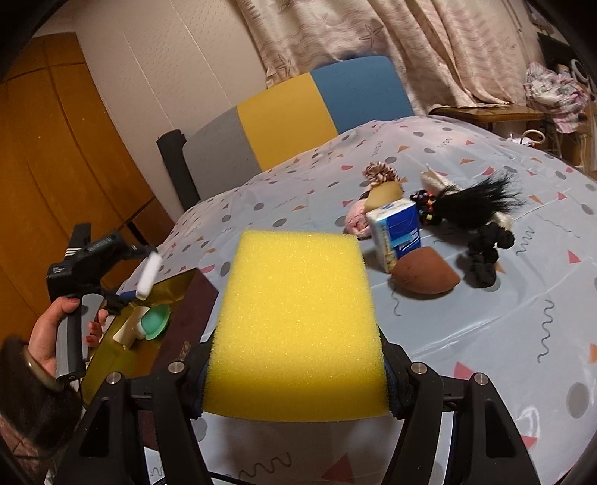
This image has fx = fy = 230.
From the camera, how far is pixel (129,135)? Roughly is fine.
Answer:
110 centimetres
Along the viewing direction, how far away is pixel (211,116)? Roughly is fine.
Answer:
108 centimetres
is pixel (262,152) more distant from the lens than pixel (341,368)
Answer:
yes
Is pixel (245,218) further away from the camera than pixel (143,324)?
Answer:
yes
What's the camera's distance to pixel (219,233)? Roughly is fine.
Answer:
57 centimetres
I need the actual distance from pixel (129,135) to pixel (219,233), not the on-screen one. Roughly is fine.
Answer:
136 centimetres
